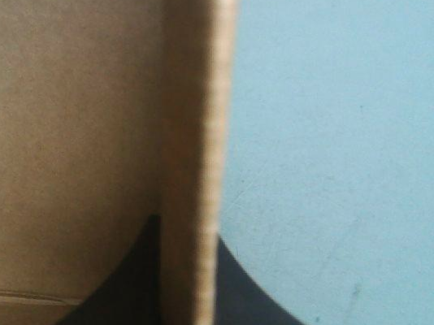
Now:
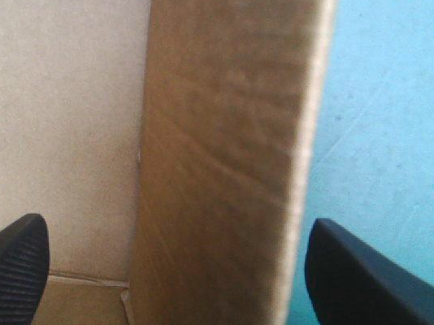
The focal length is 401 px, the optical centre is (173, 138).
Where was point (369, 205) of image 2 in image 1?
[256, 230]
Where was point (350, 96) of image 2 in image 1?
[249, 170]
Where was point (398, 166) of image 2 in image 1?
[271, 210]
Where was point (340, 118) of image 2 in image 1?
[244, 180]
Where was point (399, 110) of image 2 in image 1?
[271, 181]
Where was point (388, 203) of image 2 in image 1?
[266, 230]
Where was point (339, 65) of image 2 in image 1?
[244, 154]
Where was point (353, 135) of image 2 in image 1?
[249, 190]
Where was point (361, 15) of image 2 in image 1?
[255, 133]
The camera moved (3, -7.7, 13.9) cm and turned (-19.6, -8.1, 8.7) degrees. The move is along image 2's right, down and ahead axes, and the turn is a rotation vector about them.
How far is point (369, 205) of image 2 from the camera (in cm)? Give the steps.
Match in image 1: (256, 230)
Lens distortion: small
With the camera's turn undone = (256, 230) rotated by (19.6, 8.1, -8.7) degrees = (319, 74)
Parallax in y = 74 - 205 = -131 px
Pixels from centre = 74 - 138 = -64 px
Depth = (focal length × move down - pixels from centre × move ahead) / parallax = (401 × (-7.7) - (-64) × 13.9) / (-131) = (-3087.7 - (-889.6)) / (-131) = -2198.1 / (-131) = 16.8 cm
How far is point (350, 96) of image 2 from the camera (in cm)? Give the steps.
Match in image 1: (249, 170)
Lens distortion: small
With the camera's turn undone = (249, 170) rotated by (19.6, 8.1, -8.7) degrees = (308, 11)
Parallax in y = 11 - 96 = -85 px
Pixels from centre = 11 - 138 = -127 px
Depth = (focal length × move down - pixels from centre × move ahead) / parallax = (401 × (-7.7) - (-127) × 13.9) / (-85) = (-3087.7 - (-1765.3)) / (-85) = -1322.4 / (-85) = 15.6 cm
